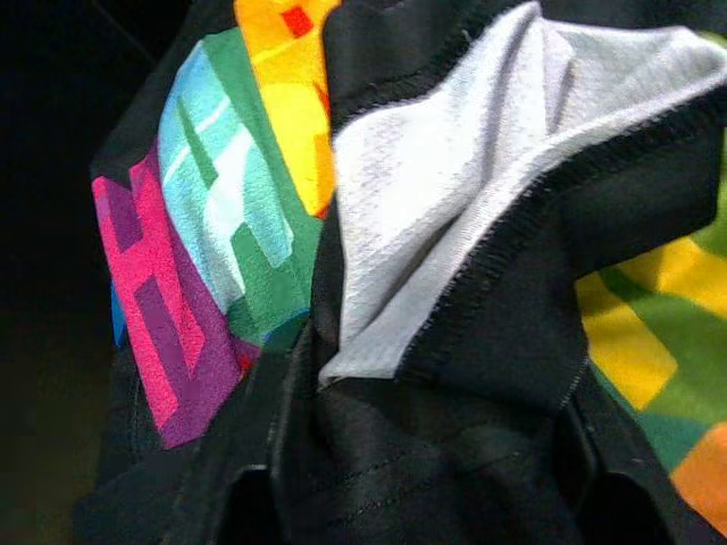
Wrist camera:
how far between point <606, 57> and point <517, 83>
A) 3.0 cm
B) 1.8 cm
B
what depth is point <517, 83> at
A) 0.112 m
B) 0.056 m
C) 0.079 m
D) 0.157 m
C
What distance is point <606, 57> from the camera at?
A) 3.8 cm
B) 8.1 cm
B
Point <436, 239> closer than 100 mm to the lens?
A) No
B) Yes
B
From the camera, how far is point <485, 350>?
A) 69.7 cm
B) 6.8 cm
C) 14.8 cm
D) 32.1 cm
B
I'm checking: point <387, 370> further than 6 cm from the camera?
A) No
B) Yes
B
